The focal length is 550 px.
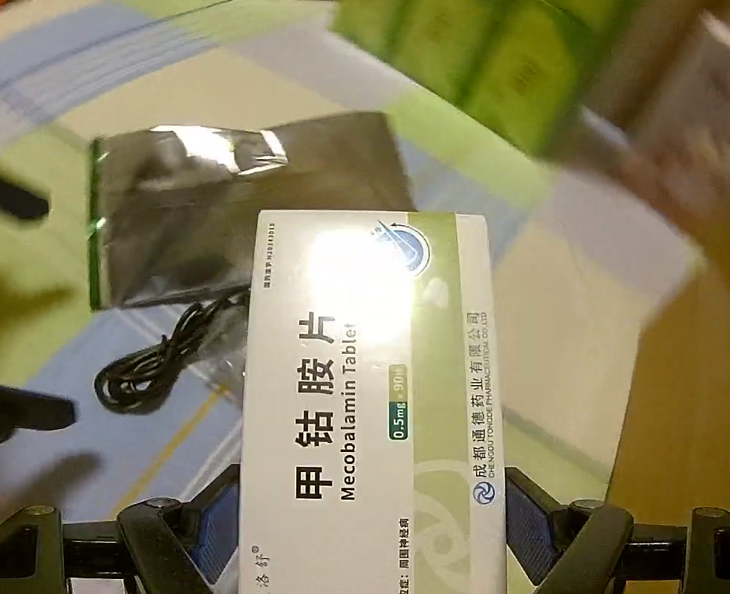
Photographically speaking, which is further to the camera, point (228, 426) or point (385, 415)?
point (228, 426)

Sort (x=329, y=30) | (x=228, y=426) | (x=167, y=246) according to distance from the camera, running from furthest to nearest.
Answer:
1. (x=329, y=30)
2. (x=167, y=246)
3. (x=228, y=426)

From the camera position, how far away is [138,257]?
0.231 meters

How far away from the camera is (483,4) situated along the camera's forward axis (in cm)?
39.8

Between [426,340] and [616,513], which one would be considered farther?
[426,340]

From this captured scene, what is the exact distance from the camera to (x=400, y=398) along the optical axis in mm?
123

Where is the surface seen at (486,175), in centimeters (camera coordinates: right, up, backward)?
(9.0, 9.1, -40.2)

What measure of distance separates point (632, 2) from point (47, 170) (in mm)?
401

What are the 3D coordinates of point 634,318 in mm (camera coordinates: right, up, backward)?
(184, -12, -350)

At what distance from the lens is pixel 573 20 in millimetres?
362

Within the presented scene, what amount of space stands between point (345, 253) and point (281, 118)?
0.255 metres

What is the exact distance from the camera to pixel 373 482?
11.4cm

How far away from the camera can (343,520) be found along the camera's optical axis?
11.0cm

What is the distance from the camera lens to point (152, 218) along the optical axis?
229mm

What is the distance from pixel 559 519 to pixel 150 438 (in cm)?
15.9

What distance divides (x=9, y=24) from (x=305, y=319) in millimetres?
439

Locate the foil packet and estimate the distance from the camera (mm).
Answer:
(227, 202), 237 mm

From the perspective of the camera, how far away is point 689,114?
402mm
